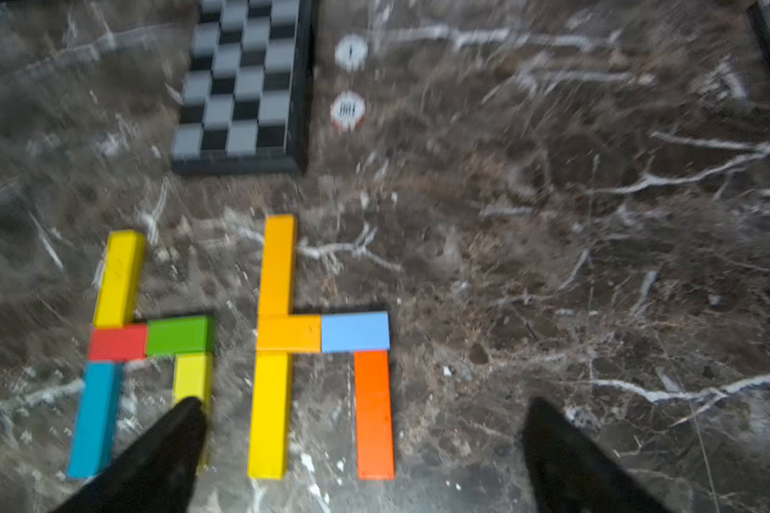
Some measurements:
- closer one (the red block @ [114, 343], the orange bar @ [373, 410]): The orange bar.
- the short blue block @ [350, 331] longest dimension: 5.9cm.
- depth of the short blue block @ [350, 331]: 29.4cm.
